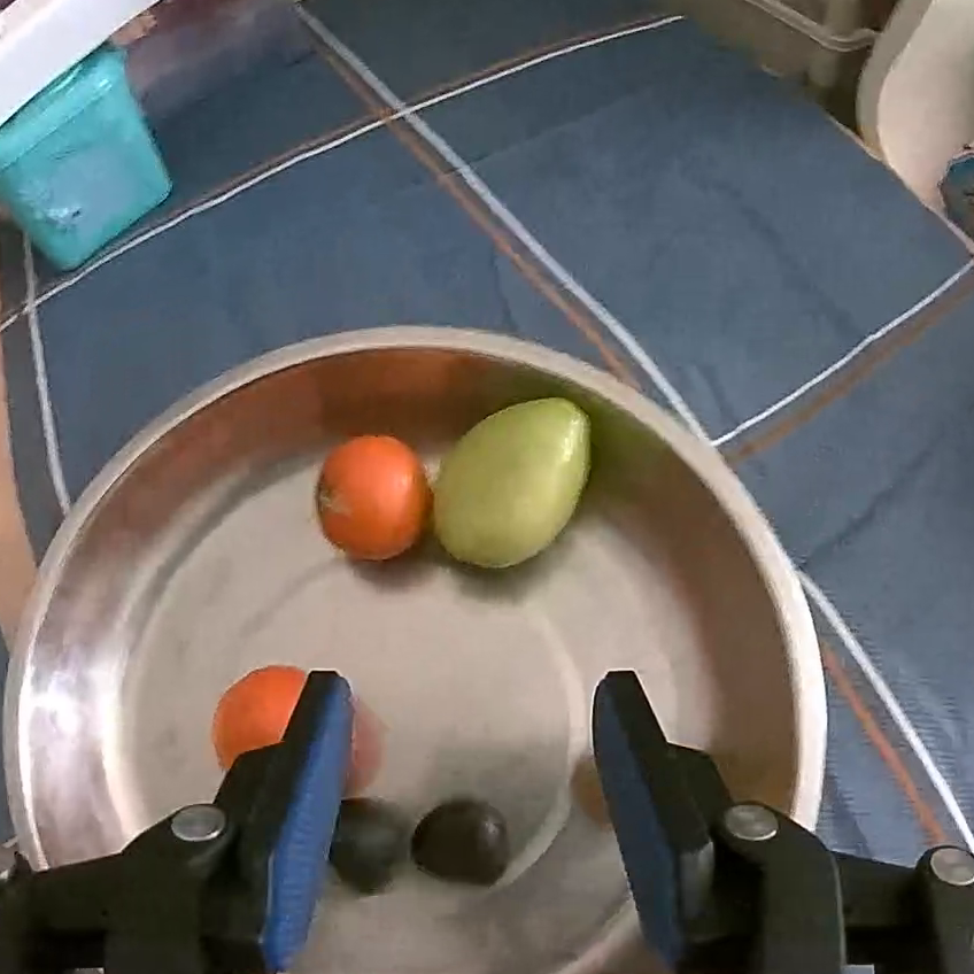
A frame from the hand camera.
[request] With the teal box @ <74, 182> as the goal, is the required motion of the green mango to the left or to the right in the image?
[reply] Left.
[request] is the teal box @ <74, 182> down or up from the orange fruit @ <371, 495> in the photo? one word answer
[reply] Up.
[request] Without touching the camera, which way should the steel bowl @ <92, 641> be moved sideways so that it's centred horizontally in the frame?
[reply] Right.
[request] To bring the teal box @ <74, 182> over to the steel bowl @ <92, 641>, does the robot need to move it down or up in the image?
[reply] Down.
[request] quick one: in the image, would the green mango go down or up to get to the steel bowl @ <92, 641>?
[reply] Down.
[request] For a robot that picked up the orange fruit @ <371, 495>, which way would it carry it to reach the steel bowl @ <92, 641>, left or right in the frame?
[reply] Left.
